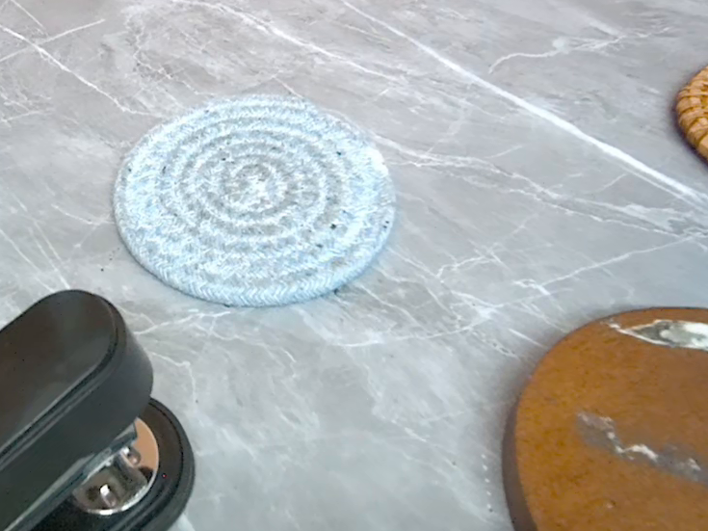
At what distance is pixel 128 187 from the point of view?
240 mm

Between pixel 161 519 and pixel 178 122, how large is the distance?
0.161 metres

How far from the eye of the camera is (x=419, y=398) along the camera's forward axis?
207 millimetres

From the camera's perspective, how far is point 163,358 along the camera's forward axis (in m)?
0.201

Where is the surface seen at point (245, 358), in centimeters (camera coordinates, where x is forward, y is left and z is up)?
(20.6, 3.5, -2.8)

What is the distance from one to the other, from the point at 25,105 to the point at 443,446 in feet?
0.735

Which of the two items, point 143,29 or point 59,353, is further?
point 143,29

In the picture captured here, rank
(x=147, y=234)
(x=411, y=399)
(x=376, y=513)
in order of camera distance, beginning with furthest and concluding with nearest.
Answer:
(x=147, y=234) > (x=411, y=399) > (x=376, y=513)

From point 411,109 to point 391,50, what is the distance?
0.044 meters

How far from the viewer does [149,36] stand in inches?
12.78

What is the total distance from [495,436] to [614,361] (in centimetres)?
3.6

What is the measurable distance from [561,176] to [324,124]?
8.7 cm

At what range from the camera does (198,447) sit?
0.184 meters

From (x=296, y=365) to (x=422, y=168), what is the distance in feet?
0.337

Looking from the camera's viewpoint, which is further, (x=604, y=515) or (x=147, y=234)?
(x=147, y=234)

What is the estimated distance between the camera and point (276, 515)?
17.6 cm

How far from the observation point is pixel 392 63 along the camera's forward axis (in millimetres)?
322

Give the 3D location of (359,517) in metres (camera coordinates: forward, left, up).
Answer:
(0.180, 0.001, -0.061)

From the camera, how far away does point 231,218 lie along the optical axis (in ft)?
0.776

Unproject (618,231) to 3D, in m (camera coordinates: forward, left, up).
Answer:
(0.263, -0.081, 0.011)

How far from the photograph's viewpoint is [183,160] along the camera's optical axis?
0.254m

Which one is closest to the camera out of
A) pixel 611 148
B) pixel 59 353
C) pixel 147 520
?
pixel 59 353

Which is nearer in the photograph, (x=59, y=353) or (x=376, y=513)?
(x=59, y=353)
